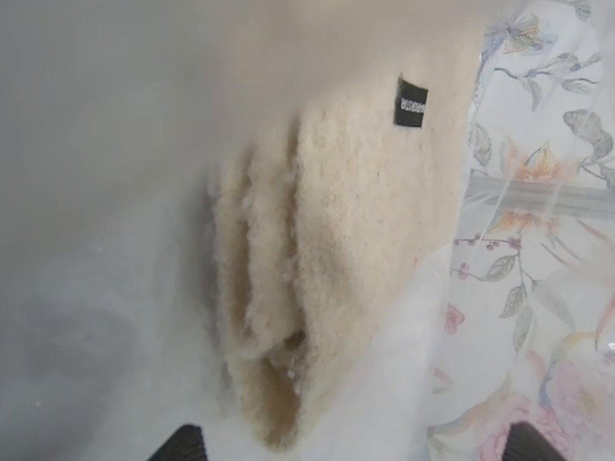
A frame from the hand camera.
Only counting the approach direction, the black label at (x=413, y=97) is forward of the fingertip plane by 141 millimeters.
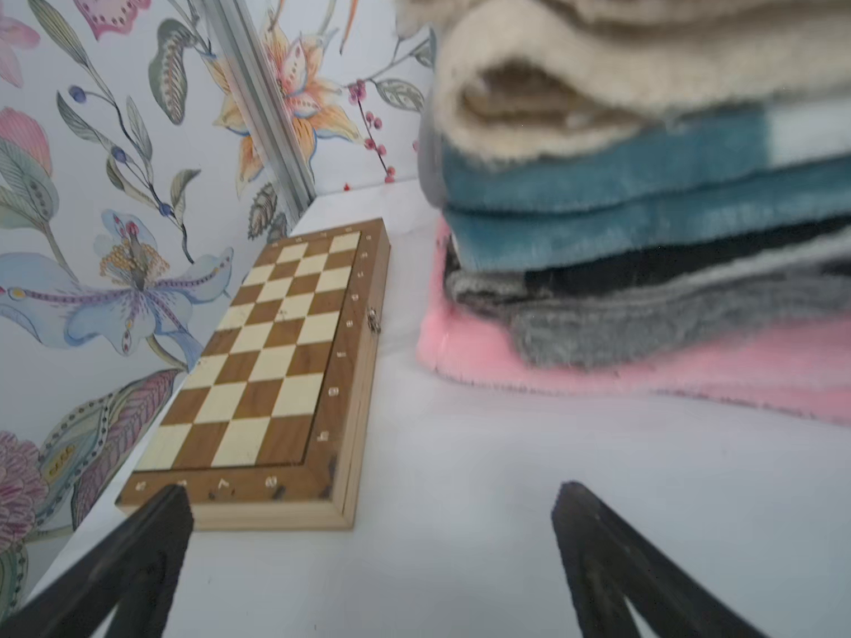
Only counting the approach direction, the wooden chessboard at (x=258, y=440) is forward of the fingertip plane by 79 millimeters.
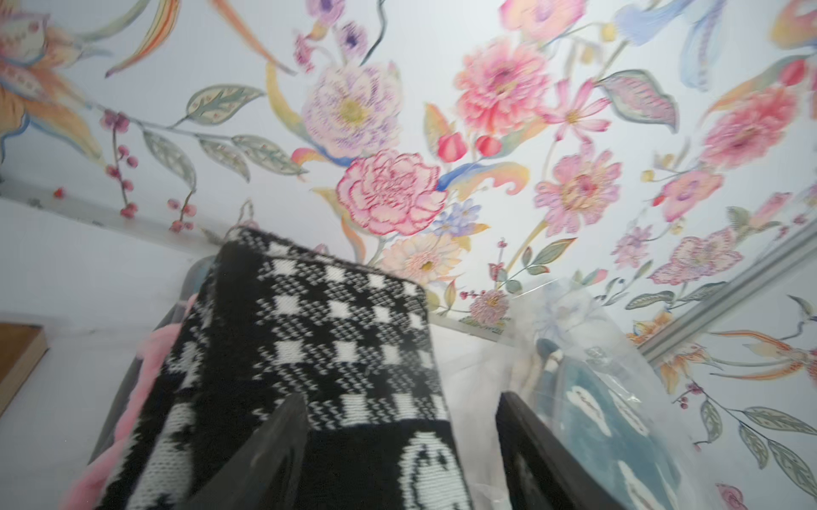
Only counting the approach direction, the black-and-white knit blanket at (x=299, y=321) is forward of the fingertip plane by 107 millimeters.
